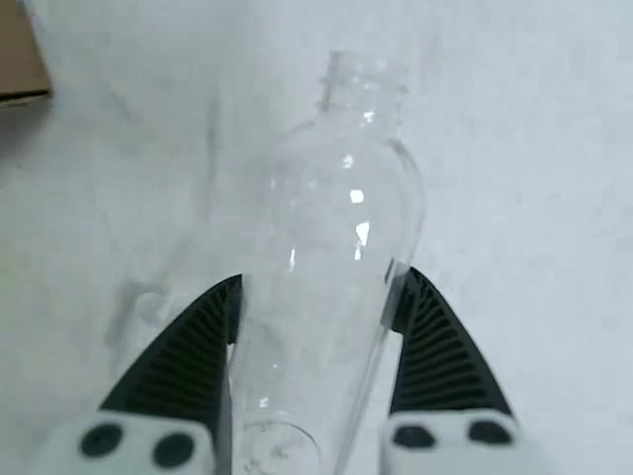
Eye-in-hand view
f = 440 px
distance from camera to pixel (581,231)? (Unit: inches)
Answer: The distance from the camera to pixel (581,231) is 7.6 inches.
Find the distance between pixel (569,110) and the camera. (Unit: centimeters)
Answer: Along the camera's viewing axis, pixel (569,110) is 17.8 centimeters out.
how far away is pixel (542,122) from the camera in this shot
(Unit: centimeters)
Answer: In camera coordinates, pixel (542,122) has a depth of 18.0 centimeters.
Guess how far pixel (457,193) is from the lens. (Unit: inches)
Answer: Pixel (457,193) appears at a camera distance of 7.5 inches.
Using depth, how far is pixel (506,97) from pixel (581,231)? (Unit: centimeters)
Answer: From pixel (506,97) to pixel (581,231) it is 6.8 centimeters.
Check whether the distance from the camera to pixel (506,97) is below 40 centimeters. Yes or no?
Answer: Yes.
